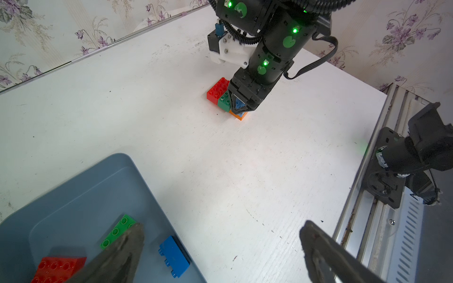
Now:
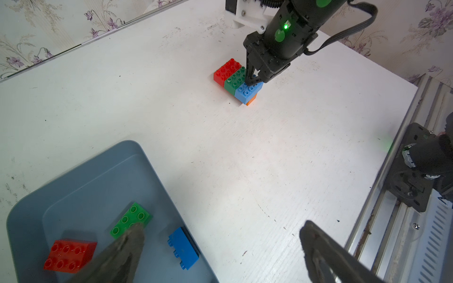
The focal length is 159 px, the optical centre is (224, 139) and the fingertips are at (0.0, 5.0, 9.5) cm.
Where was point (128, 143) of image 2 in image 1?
[119, 155]
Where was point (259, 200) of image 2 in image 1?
[248, 206]
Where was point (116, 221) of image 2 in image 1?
[106, 234]
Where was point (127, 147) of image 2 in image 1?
[118, 160]
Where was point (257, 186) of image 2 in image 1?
[245, 192]
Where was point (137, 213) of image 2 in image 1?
[128, 225]
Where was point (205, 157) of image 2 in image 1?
[194, 167]
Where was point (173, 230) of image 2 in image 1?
[164, 239]
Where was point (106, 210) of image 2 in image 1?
[96, 224]
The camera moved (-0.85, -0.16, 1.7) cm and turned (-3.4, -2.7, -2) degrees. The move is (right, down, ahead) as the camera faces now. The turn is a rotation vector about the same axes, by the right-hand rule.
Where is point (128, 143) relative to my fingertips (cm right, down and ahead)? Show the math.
In image 1: (119, 155)
Lens distortion: small
With the camera's turn undone = (119, 155) rotated by (3.4, 2.7, 2) degrees = (129, 142)
Parallax in x = 129 - 128 = 1 px, too small to triangulate
Depth by eye ≈ 27.9 cm
Right of the camera ≈ -16.7 cm
Down from the camera ≈ 0.6 cm
Offset = (right, down, depth) - fingertips = (-16.7, 0.6, 27.9) - (0.0, 5.0, 9.5) = (-16.7, -4.4, 18.4) cm
Would the fingertips close on that exact spot? no
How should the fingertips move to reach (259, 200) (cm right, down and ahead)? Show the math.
In image 1: (248, 206)
Lens distortion: small
With the camera's turn undone = (248, 206) rotated by (3.4, 2.7, 2) degrees = (253, 197)
Parallax in x = 253 - 259 = -6 px, too small to triangulate
Depth by eye ≈ 28.4 cm
Right of the camera ≈ 6.4 cm
Down from the camera ≈ 10.3 cm
Offset = (right, down, depth) - fingertips = (6.4, 10.3, 28.4) - (0.0, 5.0, 9.5) = (6.4, 5.3, 18.9) cm
Would the fingertips close on that exact spot? no
